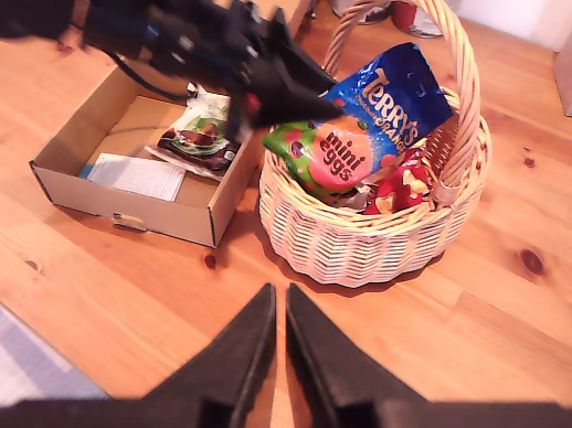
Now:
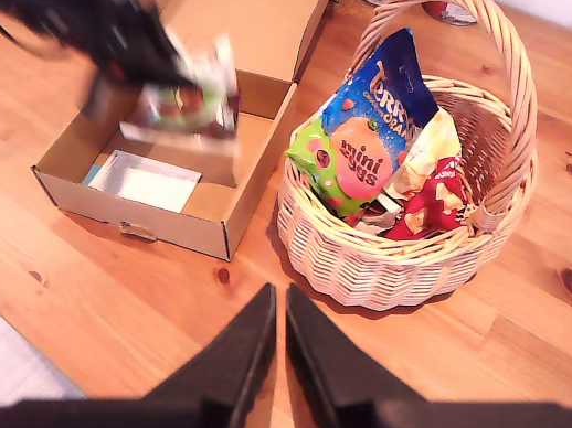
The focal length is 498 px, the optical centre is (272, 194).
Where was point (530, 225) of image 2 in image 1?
[492, 212]
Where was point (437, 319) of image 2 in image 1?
[408, 295]
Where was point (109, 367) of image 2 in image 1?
[103, 345]
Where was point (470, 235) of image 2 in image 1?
[432, 209]
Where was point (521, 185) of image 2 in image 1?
[477, 167]
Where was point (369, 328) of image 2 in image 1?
[345, 305]
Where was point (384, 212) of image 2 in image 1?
[356, 193]
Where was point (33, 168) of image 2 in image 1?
[31, 163]
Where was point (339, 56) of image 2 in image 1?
hidden
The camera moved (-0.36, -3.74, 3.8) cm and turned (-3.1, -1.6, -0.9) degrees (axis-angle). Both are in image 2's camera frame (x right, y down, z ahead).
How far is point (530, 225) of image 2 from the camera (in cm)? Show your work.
Same point in image 1: (492, 212)
Lens distortion: small
Corrected for the turn = (492, 212) rotated by (3.1, 1.6, 0.9) degrees = (509, 189)
Parallax in y = 189 - 225 = -36 px
Pixels from centre = 189 - 194 = -5 px
Depth = (focal length × move down - pixels from centre × move ahead) / parallax = (498 × (-3.74) - (-5) × 3.8) / (-36) = (-1862.52 - (-19)) / (-36) = -1843.52 / (-36) = 51.2 cm
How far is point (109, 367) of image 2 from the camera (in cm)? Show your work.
Same point in image 1: (103, 345)
Lens distortion: small
Corrected for the turn = (103, 345) rotated by (3.1, 1.6, 0.9) degrees = (119, 312)
Parallax in y = 312 - 367 = -55 px
Pixels from centre = 312 - 194 = 118 px
Depth = (focal length × move down - pixels from centre × move ahead) / parallax = (498 × (-3.74) - 118 × 3.8) / (-55) = (-1862.52 - 448.4) / (-55) = -2310.92 / (-55) = 42.0 cm
